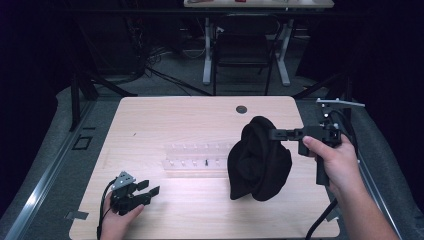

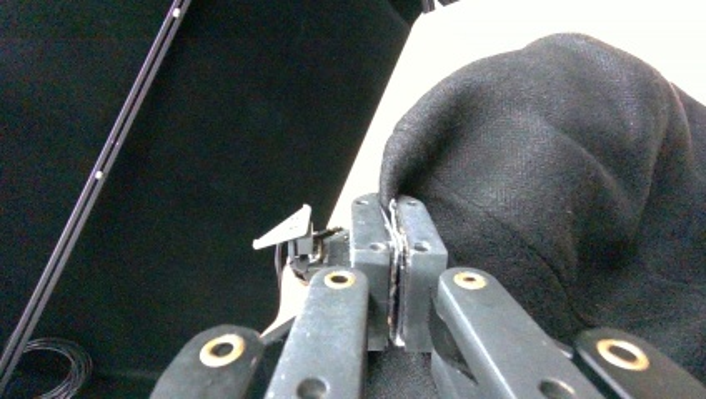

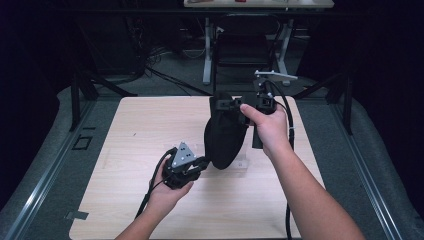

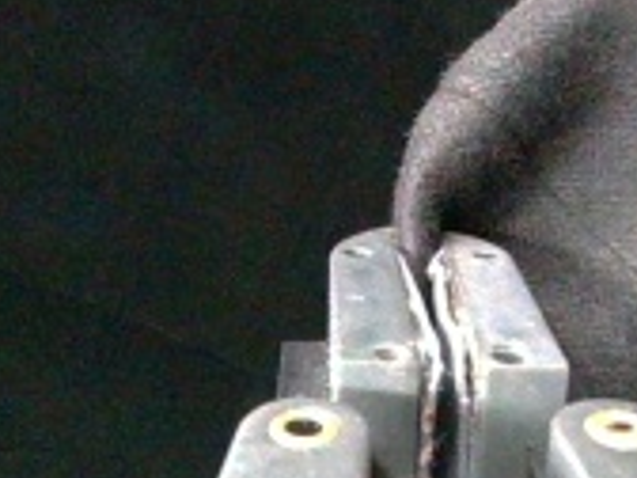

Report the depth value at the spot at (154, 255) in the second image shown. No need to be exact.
1.2m
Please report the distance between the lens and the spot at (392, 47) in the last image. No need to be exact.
1.4m
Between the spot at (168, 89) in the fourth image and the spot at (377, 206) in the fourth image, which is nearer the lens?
The spot at (168, 89) in the fourth image
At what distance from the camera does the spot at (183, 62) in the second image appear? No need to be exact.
1.2m
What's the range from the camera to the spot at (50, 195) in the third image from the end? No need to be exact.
1.0m
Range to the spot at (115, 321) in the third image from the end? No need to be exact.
1.2m
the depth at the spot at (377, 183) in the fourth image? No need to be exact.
1.4m
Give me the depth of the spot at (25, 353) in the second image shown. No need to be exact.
1.1m
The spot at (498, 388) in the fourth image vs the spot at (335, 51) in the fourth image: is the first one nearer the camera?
Yes
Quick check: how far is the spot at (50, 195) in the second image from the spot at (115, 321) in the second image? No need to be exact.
0.5m
